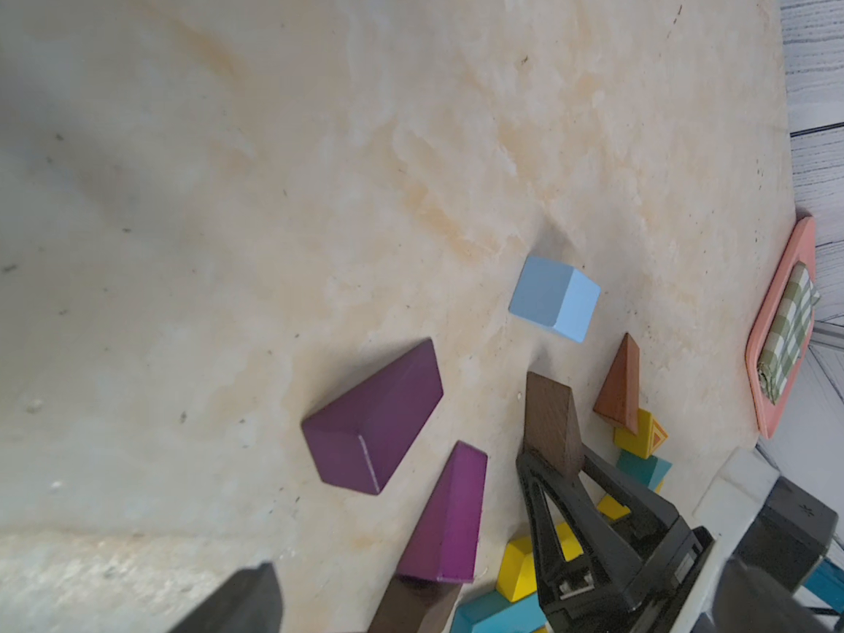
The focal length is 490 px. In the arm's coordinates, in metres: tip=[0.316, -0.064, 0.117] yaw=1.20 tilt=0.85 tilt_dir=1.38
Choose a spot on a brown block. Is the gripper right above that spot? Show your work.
Brown block: pixel (416, 606)
Where the gripper would land: (248, 397)
Offset right in the picture ≈ 0.049 m
Offset up in the picture ≈ -0.113 m
Picture right, in the arm's axes = (cos(yaw), sin(yaw)) = (cos(1.20), sin(1.20)) = (0.362, 0.932)
Picture up, in the arm's axes = (-sin(yaw), cos(yaw)) = (-0.932, 0.362)
Move = offset right · picture right + offset up · picture up = 0.049 · (0.362, 0.932) + (-0.113) · (-0.932, 0.362) = (0.123, 0.005) m
New position = tip + move = (0.316, -0.064) + (0.123, 0.005) = (0.439, -0.059) m
Length of the move = √(0.123² + 0.005²) = 0.123 m
Lined up (within 0.02 m)? 0.123 ≥ 0.02, so no
